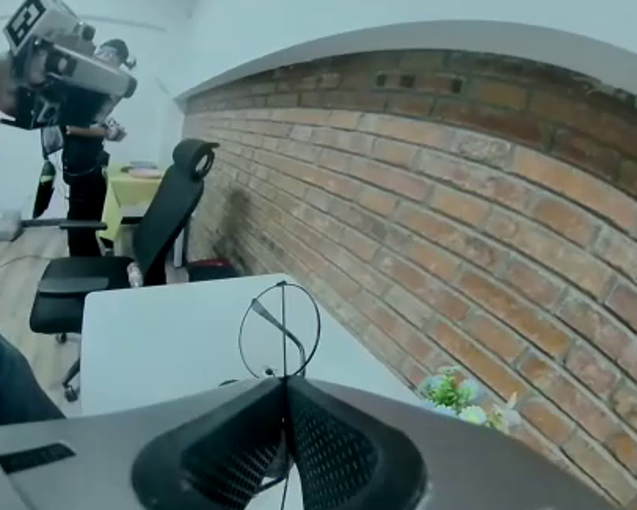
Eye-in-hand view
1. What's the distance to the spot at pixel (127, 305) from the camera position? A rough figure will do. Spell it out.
Four hundred seventeen millimetres
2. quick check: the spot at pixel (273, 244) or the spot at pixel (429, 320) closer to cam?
The spot at pixel (429, 320)
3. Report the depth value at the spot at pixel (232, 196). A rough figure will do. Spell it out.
One thousand one hundred twenty-seven millimetres
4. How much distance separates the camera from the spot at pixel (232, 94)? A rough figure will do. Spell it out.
One thousand one hundred thirty-five millimetres
